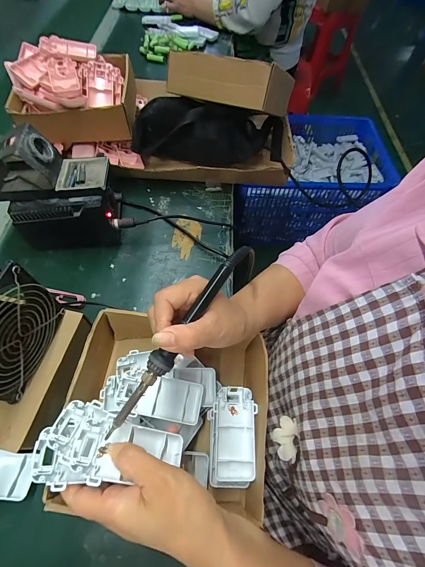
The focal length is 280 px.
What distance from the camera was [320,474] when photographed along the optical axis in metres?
0.240

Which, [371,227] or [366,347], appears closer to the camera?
[366,347]

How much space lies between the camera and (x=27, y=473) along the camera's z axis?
312mm

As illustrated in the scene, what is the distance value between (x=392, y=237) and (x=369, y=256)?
2.4 centimetres

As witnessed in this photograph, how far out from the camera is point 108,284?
45.3 cm

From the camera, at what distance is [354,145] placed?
134.7 centimetres

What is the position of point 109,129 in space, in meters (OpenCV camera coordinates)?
(-0.199, -0.296, 0.546)

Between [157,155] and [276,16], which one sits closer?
[157,155]

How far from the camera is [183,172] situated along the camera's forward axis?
21.31 inches

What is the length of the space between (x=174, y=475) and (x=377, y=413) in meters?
0.168

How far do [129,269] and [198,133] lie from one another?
0.292m

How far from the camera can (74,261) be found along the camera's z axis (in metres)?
0.475

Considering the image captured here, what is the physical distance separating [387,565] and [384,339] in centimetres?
15.3

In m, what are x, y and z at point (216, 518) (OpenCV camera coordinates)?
(0.003, 0.184, 0.217)

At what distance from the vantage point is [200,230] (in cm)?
52.2

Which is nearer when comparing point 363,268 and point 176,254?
point 363,268

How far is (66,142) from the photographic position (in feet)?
1.858

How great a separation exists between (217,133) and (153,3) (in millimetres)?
927

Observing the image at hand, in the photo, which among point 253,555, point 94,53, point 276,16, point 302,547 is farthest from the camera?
point 276,16

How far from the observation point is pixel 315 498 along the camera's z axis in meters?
0.241

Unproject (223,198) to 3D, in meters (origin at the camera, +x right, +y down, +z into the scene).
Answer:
(0.021, -0.169, 0.568)

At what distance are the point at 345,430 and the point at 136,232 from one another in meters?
0.429

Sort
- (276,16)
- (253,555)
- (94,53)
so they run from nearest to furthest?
(253,555) < (94,53) < (276,16)
